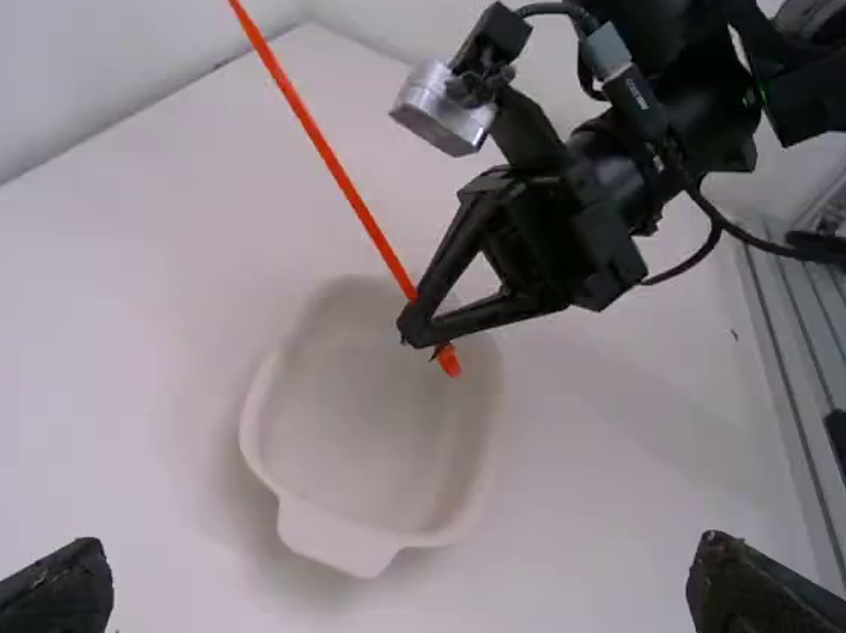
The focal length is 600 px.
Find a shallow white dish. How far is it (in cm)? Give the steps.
Position in the image: (363, 437)
Edges: (259, 371), (484, 494)
Size in pixels = sqrt((484 - 259)^2 + (494 - 371)^2) = 256 px
True size: about 14.9 cm
Depth = focal length * true size / size in pixels = 600 * 14.9 / 256 = 34.9 cm
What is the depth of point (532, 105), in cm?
26.1
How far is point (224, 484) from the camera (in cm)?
33.1
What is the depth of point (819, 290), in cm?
68.5
